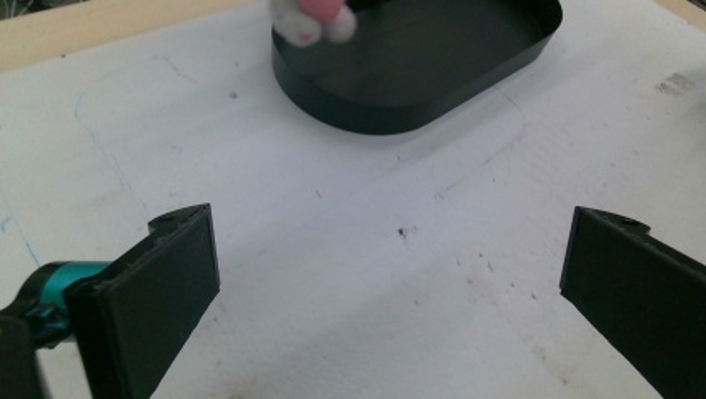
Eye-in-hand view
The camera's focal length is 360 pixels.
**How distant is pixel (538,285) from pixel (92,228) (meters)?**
Approx. 0.260 metres

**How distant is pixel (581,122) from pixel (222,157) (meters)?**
Approx. 0.298 metres

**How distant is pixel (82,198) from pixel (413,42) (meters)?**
Approx. 0.283 metres

